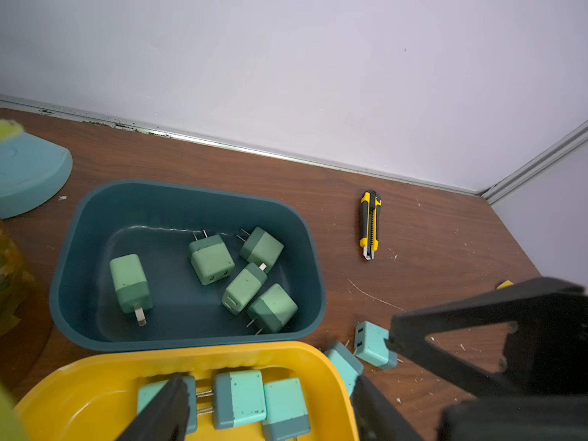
The TCP must translate sideways to align with the yellow tray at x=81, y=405, by 15.2 cm left.
The arm's lateral step to align the jaws with the dark teal bin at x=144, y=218 is 14.7 cm left.
The left/right gap between the gripper fingers and the pale blue block at x=372, y=351 measures 12.8 cm right.
The gripper's remaining advance to be level with the yellow tray is 6.1 cm.
The TCP must translate sideways to align with the teal plug at x=211, y=259, by 6.4 cm left.
The range from the camera to the teal plug at x=211, y=259 is 28.6 cm.
